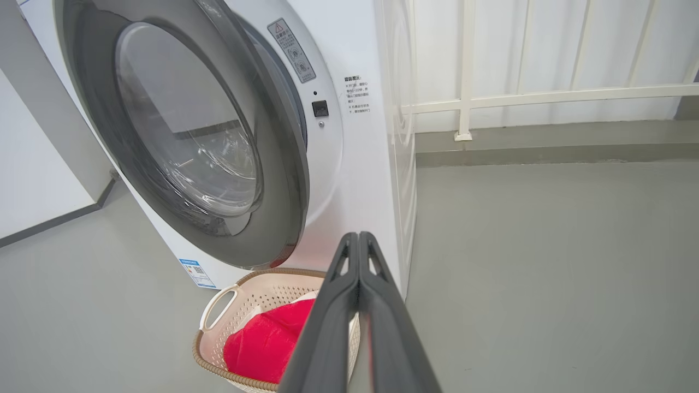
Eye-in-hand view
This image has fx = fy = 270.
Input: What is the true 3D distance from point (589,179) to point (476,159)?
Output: The distance is about 40.3 centimetres.
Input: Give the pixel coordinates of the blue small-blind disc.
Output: This image doesn't seem to have a blue small-blind disc in it.
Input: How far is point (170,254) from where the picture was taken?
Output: Around 102.4 centimetres.
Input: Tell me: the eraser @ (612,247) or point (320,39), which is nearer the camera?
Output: I can't tell, because I don't see any eraser.
